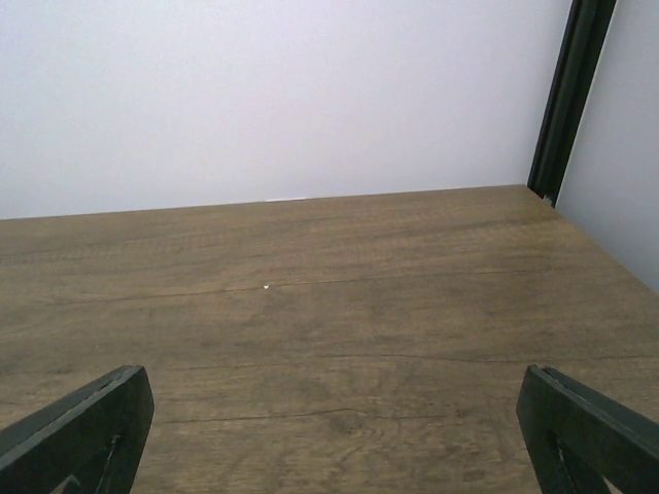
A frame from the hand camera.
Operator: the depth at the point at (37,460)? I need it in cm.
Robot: It's roughly 6.5 cm from the lens.
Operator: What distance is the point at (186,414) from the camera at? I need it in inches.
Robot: That's 9.2 in.
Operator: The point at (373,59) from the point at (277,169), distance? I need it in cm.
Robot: approx 16.6 cm
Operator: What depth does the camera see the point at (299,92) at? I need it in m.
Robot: Its depth is about 0.445 m.
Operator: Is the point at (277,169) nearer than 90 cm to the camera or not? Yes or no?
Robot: yes
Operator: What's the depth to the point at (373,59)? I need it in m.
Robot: Around 0.432 m.
